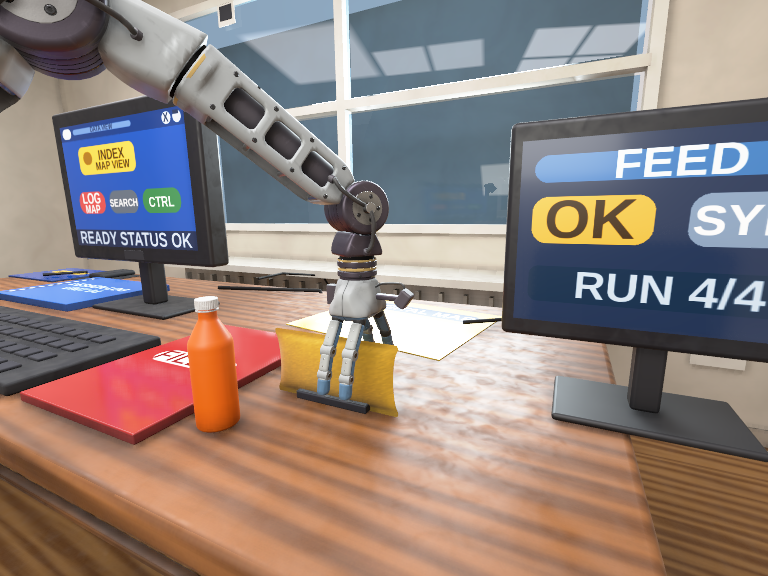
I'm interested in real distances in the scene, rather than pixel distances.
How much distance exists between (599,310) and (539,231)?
15.1 centimetres

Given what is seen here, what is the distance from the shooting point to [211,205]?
110.5cm

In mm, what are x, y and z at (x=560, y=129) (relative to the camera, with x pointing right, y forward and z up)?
(260, 566, 234)

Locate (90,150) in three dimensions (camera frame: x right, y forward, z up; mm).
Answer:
(-968, 1266, 453)

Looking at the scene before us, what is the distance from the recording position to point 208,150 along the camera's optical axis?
1082 mm

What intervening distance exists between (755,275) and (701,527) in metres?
1.302

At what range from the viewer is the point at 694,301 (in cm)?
53.4

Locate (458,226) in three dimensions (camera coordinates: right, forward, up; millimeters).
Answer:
(416, 2145, 344)

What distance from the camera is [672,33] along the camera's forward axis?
1.625 m

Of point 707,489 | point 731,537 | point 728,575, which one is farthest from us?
point 707,489

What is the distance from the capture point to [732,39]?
155.0 centimetres

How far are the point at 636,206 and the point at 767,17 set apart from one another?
1.758 meters

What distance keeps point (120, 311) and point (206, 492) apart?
1.062 meters

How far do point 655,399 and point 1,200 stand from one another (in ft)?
14.918

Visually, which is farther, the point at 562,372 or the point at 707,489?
the point at 707,489

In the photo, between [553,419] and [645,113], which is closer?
[645,113]

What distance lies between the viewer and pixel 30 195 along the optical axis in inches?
132.82

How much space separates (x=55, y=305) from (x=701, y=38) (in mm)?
2694

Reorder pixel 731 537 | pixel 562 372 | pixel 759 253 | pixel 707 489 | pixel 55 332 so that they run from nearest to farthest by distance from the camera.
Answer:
pixel 759 253, pixel 562 372, pixel 55 332, pixel 731 537, pixel 707 489

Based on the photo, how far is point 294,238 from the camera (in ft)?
8.766

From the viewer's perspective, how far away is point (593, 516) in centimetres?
41.0

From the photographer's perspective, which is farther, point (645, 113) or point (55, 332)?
point (55, 332)

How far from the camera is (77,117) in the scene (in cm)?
126.7
